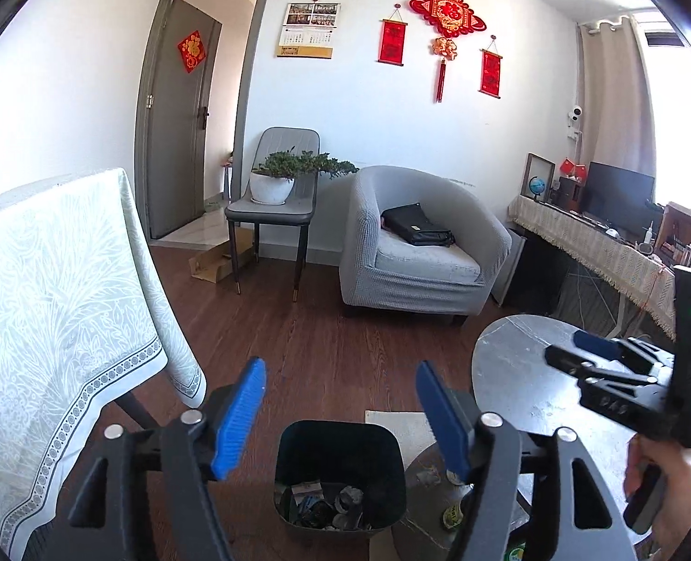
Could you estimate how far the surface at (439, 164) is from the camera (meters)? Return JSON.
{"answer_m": 1.491}
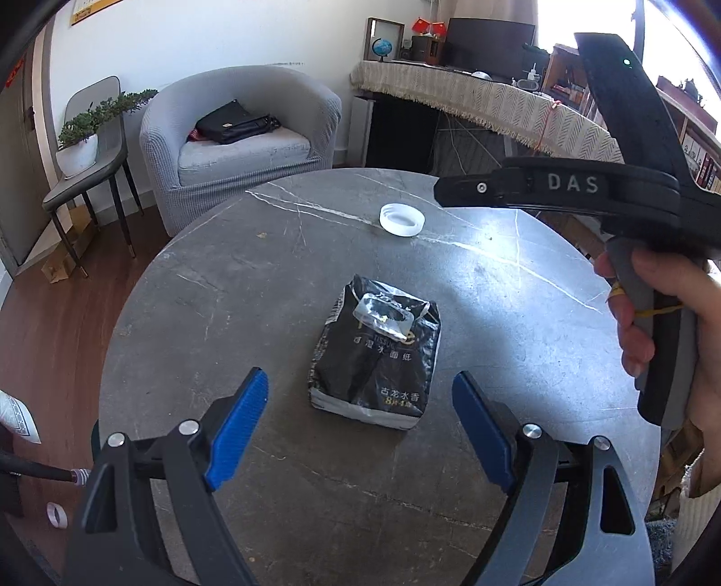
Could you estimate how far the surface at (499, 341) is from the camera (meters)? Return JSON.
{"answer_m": 0.165}
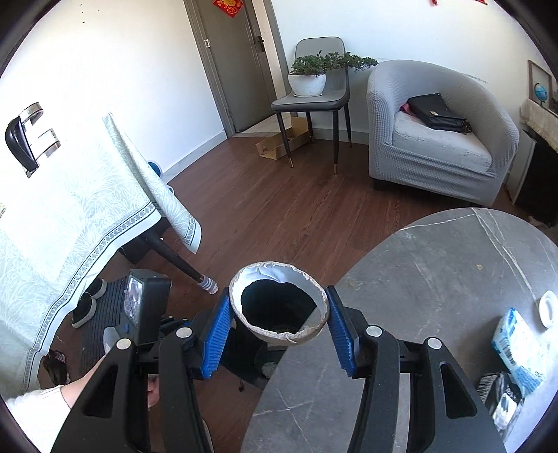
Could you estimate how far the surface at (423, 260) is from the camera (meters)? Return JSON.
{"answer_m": 0.159}
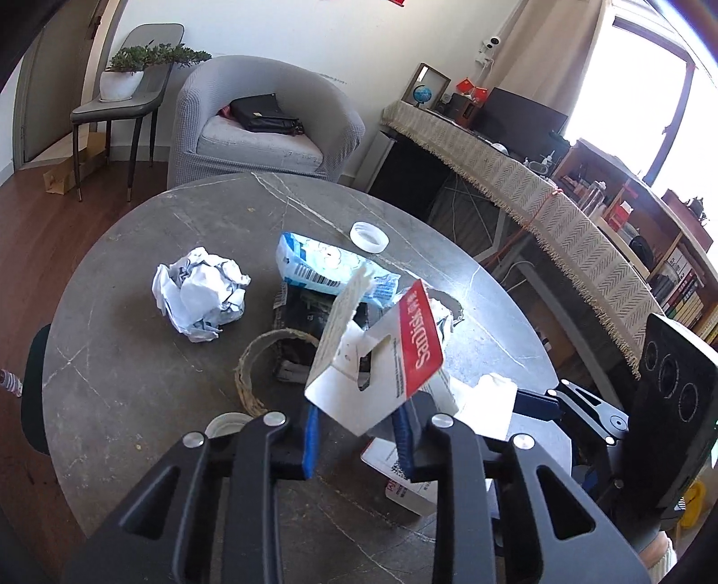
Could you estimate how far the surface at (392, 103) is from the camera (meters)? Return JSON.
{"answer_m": 1.336}
